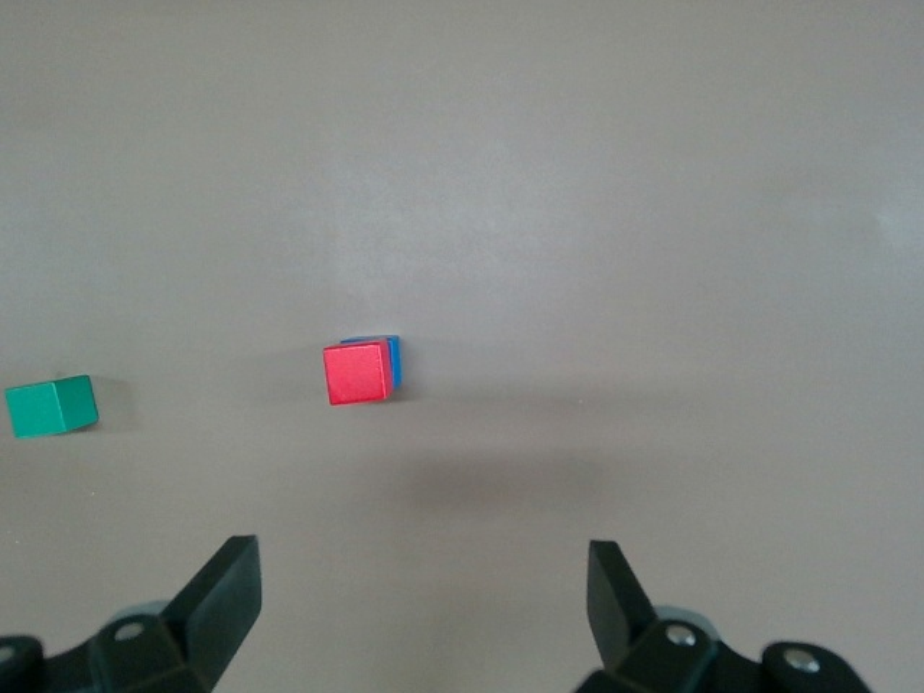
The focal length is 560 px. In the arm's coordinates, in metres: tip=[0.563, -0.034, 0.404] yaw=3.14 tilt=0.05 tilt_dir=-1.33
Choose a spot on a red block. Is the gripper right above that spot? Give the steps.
Red block: at (358, 373)
Where the gripper would land: (456, 381)
Offset right in the image: about -0.081 m
Offset up in the image: about 0.020 m
Image right, in the arm's axes = (cos(yaw), sin(yaw)) = (cos(3.14), sin(3.14)) = (-1.000, 0.002)
Image up, in the arm's axes = (-sin(yaw), cos(yaw)) = (-0.002, -1.000)
Move = offset right * image right + offset up * image up = -0.081 * (-1.000, 0.002) + 0.020 * (-0.002, -1.000) = (0.081, -0.020) m
Goal = tip + move = (0.563, -0.034) + (0.081, -0.020) = (0.644, -0.054) m
Distance to move = sqrt(0.081^2 + (-0.020)^2) = 0.083 m
Lined up (within 0.02 m)? 0.083 >= 0.02, so no
